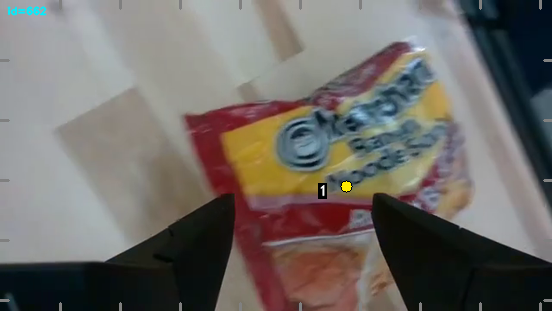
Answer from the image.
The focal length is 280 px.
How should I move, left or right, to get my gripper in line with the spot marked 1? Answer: right
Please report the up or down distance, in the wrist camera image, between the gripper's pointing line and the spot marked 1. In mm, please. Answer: 7 up
